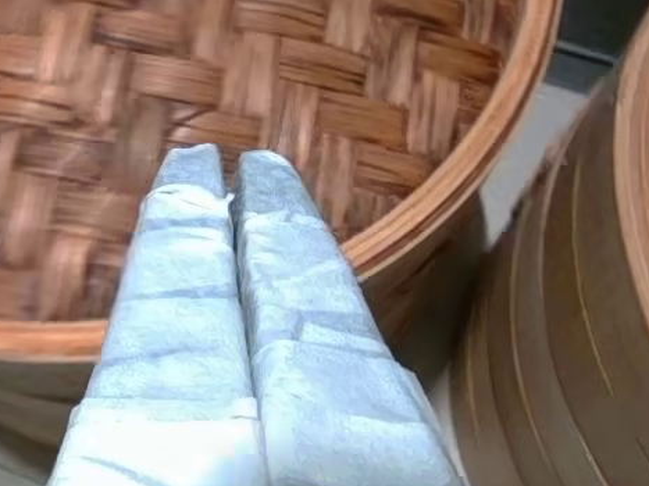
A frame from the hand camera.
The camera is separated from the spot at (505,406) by thirty-three centimetres.
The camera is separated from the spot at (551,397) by twenty-nine centimetres.
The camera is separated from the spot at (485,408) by thirty-five centimetres.
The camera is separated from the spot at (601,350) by twenty-five centimetres.
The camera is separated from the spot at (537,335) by twenty-nine centimetres.
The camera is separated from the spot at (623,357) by twenty-three centimetres.
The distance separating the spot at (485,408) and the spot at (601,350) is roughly eleven centimetres.
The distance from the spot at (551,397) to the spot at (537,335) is two centimetres.
